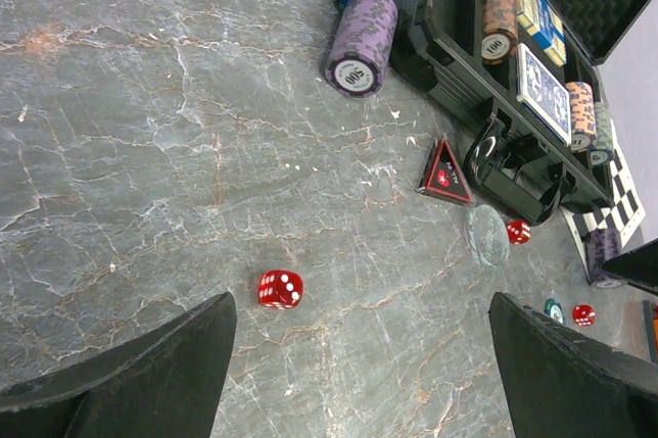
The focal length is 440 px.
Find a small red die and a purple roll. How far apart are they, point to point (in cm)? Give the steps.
Small red die: at (518, 227), depth ≈ 42.5 cm
Purple roll: at (356, 65), depth ≈ 29.2 cm
Difference across the image ≈ 18.3 cm
Depth difference = 42.5 - 29.2 = 13.3 cm
Distance = sqrt(difference across the image^2 + depth difference^2) = sqrt(18.3^2 + 13.3^2) = 22.6 cm
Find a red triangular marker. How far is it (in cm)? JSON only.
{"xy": [442, 186], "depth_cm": 36.2}
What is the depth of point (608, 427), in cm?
7.6
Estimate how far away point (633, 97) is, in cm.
78.8
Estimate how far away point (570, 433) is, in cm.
9.0
